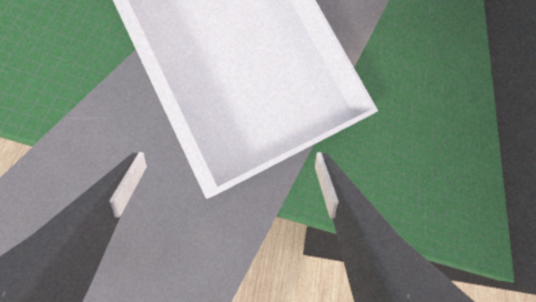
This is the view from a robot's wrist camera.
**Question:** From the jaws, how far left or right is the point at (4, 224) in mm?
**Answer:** Left by 203 millimeters

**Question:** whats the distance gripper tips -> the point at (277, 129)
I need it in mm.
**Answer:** 248 millimeters

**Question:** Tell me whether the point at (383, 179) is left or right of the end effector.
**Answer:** Right

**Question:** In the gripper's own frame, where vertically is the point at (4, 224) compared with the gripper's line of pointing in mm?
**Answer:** Down by 121 millimeters

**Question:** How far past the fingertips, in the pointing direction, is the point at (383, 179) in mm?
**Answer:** 222 millimeters

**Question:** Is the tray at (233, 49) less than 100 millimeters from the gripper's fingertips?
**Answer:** No

